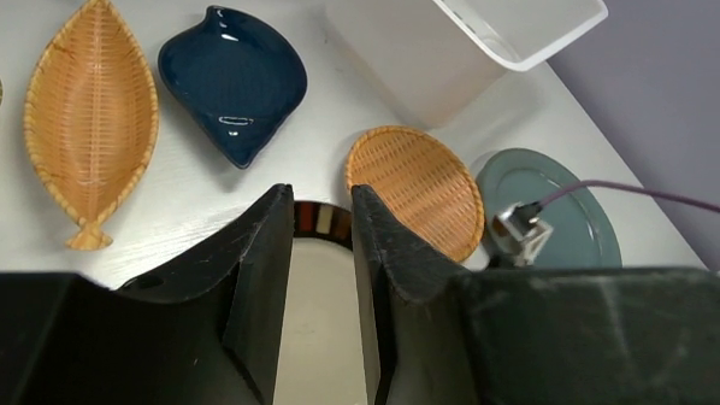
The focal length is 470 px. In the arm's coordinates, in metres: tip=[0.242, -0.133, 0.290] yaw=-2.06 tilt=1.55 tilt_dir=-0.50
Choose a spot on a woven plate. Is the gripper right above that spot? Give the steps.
Woven plate: at (424, 183)
Where the gripper would land: (186, 374)
Gap right in the picture ~ 0.232 m
Gap up in the picture ~ 0.222 m
Picture right, in the arm's axes = (cos(yaw), sin(yaw)) = (cos(-2.06), sin(-2.06)) = (-0.470, -0.883)
Picture up, in the arm's axes = (-sin(yaw), cos(yaw)) = (0.883, -0.470)
Move = gap right * picture right + gap up * picture up = 0.232 * (-0.470, -0.883) + 0.222 * (0.883, -0.470) = (0.087, -0.309) m
New position = tip + move = (0.242, -0.133) + (0.087, -0.309) = (0.329, -0.442) m
Distance to move = sqrt(0.087**2 + (-0.309)**2) = 0.321 m
Lined up (within 0.02 m)? 0.321 >= 0.02, so no
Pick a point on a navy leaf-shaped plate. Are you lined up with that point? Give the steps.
Navy leaf-shaped plate: at (231, 69)
Where the gripper would land: (186, 374)
Gap right in the picture ~ -0.011 m (measured in the arm's xy plane; from this camera angle, the point appears right of the landing spot)
Gap up in the picture ~ 0.302 m
Picture right, in the arm's axes = (cos(yaw), sin(yaw)) = (cos(-2.06), sin(-2.06)) = (-0.470, -0.883)
Picture up, in the arm's axes = (-sin(yaw), cos(yaw)) = (0.883, -0.470)
Move = gap right * picture right + gap up * picture up = -0.011 * (-0.470, -0.883) + 0.302 * (0.883, -0.470) = (0.272, -0.132) m
New position = tip + move = (0.242, -0.133) + (0.272, -0.132) = (0.514, -0.265) m
Distance to move = sqrt(0.272**2 + (-0.132)**2) = 0.302 m
Lined up (within 0.02 m)? 0.302 >= 0.02, so no
